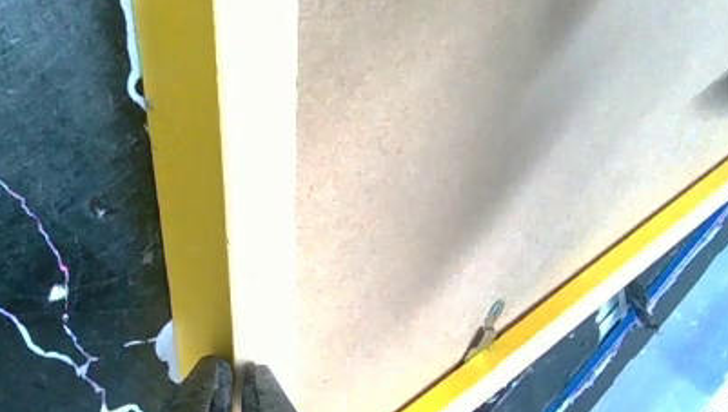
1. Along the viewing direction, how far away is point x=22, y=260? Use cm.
12 centimeters
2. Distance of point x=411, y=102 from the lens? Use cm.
16 centimeters
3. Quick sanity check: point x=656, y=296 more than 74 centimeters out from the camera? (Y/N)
N
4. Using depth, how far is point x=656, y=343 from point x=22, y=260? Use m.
0.43 meters
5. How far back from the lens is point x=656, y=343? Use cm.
47 centimeters
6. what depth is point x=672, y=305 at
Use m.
0.45 meters
